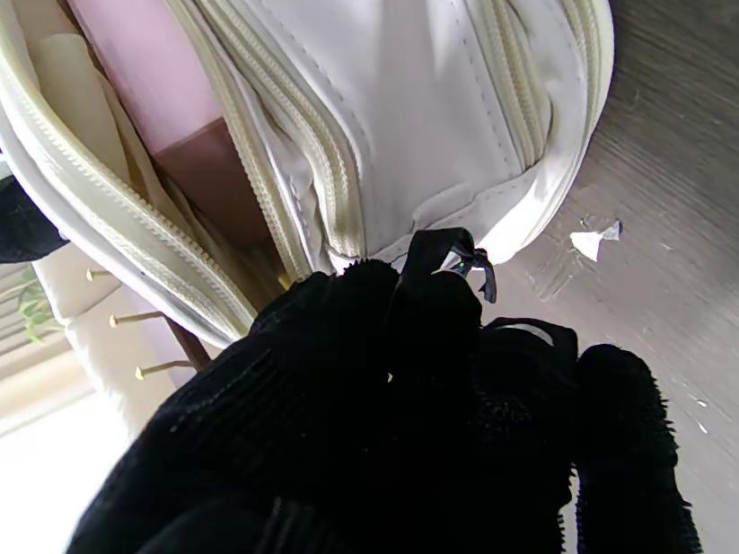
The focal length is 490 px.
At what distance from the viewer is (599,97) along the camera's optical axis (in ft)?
0.41

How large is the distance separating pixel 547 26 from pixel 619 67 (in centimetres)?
2.3

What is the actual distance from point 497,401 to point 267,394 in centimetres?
4.4

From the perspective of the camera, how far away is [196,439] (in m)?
0.06

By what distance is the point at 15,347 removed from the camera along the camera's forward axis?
60.5 cm

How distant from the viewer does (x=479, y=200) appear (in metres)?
0.14

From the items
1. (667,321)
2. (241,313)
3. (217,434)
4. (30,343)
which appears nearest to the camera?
(217,434)

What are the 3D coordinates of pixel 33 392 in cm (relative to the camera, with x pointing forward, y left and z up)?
(56.6, 39.9, -13.7)

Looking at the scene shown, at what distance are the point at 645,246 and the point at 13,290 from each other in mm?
774

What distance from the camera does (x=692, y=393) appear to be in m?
0.16

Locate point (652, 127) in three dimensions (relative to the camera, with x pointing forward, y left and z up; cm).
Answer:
(12.5, -7.1, 3.8)

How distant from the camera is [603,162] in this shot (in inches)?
5.69

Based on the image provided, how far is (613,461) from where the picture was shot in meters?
0.09

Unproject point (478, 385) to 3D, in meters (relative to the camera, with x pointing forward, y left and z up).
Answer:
(0.093, -0.020, -0.020)

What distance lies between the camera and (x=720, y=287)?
133mm

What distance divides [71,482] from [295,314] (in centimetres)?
56.4

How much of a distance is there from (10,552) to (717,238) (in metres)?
0.63

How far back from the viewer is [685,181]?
125mm

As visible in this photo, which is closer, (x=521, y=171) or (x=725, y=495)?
(x=521, y=171)

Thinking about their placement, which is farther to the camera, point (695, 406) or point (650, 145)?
point (695, 406)

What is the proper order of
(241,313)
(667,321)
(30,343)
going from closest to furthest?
(241,313) < (667,321) < (30,343)

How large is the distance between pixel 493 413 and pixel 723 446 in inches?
4.86
